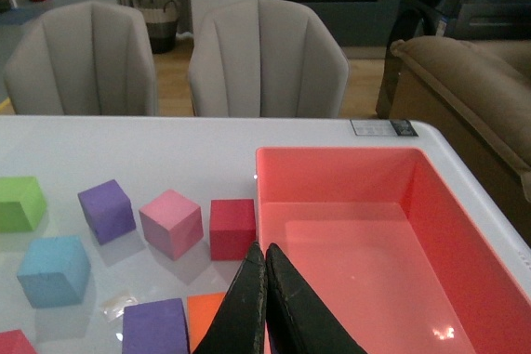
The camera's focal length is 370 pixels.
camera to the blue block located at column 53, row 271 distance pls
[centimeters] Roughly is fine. 42 cm.
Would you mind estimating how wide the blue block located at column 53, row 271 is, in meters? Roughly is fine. 0.09 m.
